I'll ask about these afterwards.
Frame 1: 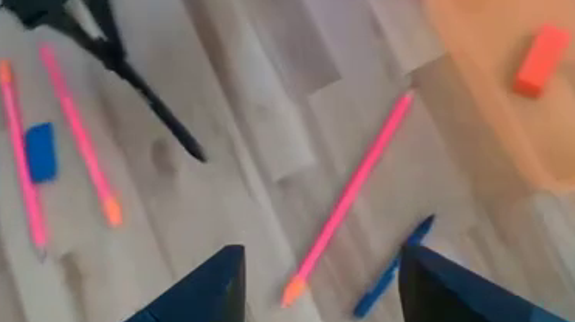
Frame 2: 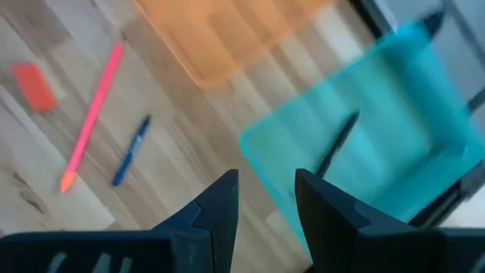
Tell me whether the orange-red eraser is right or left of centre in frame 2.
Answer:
left
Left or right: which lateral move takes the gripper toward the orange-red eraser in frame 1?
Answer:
right
